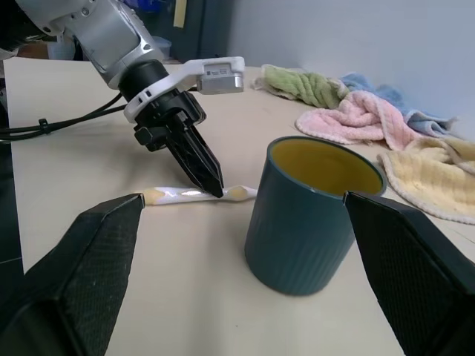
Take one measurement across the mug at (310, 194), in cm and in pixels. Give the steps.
Actual size ≈ 12.1 cm
Endpoints: (260, 279), (339, 146)
Size in pixels = √((339 - 260)² + (279 - 146)²) = 155 px
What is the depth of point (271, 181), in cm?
19.4
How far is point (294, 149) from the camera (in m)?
0.230
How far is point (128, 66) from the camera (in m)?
0.264
